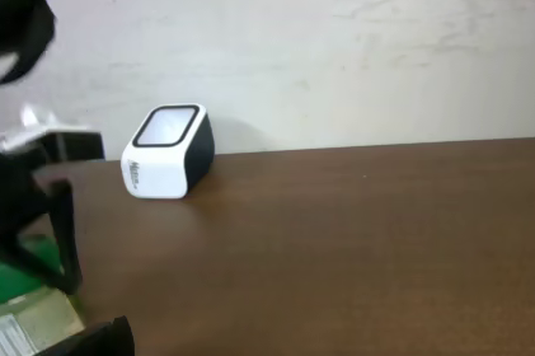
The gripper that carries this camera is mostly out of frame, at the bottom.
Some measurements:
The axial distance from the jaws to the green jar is 14.1 centimeters.
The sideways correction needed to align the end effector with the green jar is 20.5 centimeters to the left.
